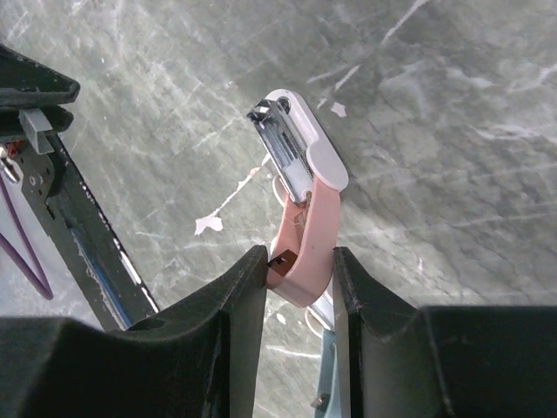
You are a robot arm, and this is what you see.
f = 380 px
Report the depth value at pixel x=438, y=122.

Looks like 6.2 inches.

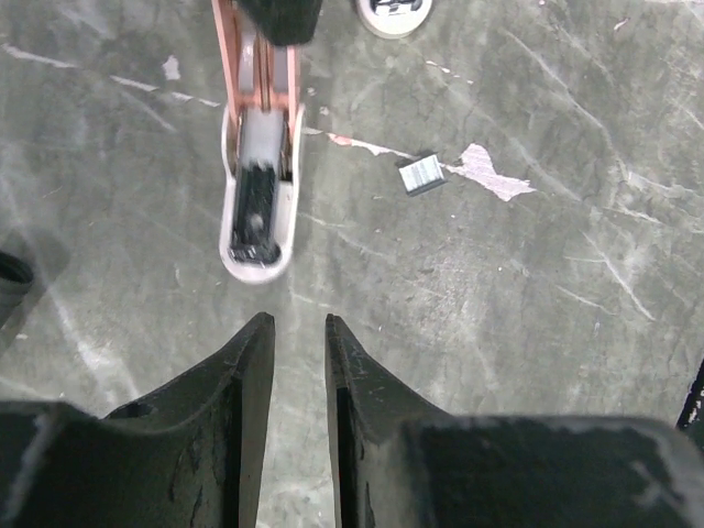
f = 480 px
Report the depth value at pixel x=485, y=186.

Looks like 7.9 inches.

